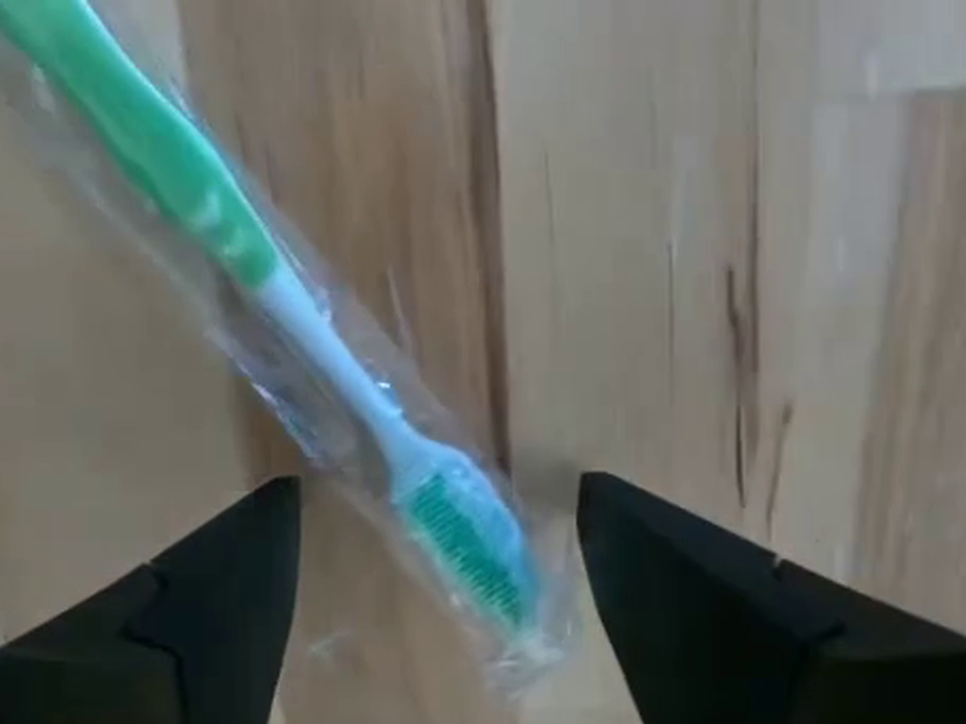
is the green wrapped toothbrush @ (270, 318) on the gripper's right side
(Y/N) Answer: N
